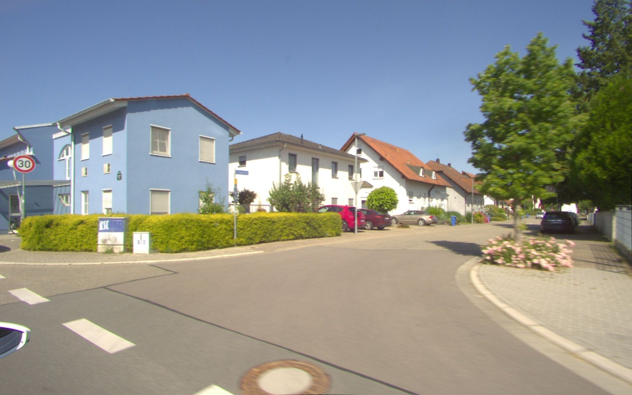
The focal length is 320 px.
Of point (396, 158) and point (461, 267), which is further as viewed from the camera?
point (396, 158)

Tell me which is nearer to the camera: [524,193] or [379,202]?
[524,193]

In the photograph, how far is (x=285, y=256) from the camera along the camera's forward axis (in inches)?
405

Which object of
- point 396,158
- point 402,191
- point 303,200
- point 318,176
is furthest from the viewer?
point 396,158

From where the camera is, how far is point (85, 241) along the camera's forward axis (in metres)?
10.5

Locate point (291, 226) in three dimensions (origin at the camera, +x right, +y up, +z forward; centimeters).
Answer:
(-107, -93, 1386)

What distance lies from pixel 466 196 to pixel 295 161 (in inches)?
1600

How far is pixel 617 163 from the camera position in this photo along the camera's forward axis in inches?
545

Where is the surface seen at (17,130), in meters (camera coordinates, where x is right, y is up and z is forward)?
(-17.29, 4.08, 18.71)

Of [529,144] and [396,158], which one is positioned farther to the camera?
[396,158]

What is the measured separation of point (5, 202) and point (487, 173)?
24.2 metres

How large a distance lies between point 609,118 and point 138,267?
19778 mm

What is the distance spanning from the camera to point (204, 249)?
35.4 ft

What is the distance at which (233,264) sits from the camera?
28.3ft

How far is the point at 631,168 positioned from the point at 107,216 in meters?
21.3

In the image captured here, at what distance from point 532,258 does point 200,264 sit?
846cm

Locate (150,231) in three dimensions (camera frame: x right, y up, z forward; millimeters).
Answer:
(-5291, -859, 10318)

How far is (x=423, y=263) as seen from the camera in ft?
30.1

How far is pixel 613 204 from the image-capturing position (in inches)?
562

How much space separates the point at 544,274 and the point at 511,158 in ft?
10.2

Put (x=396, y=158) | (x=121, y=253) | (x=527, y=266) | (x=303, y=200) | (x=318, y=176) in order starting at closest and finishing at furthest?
1. (x=527, y=266)
2. (x=121, y=253)
3. (x=303, y=200)
4. (x=318, y=176)
5. (x=396, y=158)

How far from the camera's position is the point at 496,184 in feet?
28.6

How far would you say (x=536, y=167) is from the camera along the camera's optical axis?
8499 millimetres
